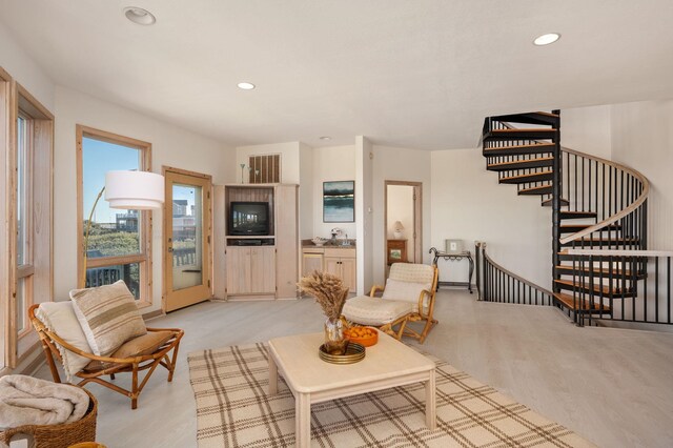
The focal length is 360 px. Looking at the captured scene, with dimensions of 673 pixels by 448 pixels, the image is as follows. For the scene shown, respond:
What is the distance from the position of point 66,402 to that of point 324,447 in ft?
4.45

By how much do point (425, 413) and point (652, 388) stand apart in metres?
1.83

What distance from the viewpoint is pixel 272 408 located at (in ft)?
8.22

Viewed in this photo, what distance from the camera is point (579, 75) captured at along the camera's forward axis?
3.54 meters

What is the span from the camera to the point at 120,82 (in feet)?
12.2

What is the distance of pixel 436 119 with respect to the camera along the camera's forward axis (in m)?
5.09

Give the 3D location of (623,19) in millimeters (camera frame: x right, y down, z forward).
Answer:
(2023, -1444, 2557)

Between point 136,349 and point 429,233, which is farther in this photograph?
point 429,233

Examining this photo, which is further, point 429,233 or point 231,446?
point 429,233

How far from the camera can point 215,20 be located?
258 cm

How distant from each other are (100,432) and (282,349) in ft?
3.88

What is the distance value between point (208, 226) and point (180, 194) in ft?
2.45

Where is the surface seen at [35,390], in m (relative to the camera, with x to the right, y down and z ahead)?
(-1.44, 0.80, 1.73)

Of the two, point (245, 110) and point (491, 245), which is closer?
point (245, 110)

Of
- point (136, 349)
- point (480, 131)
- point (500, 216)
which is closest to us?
point (136, 349)

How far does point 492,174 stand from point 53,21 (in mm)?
6790

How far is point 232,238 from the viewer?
19.9 feet

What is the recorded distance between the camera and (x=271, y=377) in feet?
8.74

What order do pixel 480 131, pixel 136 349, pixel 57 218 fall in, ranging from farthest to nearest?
pixel 480 131, pixel 57 218, pixel 136 349

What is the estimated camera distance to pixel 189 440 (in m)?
2.15

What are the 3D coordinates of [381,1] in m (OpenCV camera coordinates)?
(0.29, -1.45, 2.37)

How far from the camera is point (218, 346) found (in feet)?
12.4

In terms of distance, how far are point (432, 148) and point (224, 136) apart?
389cm
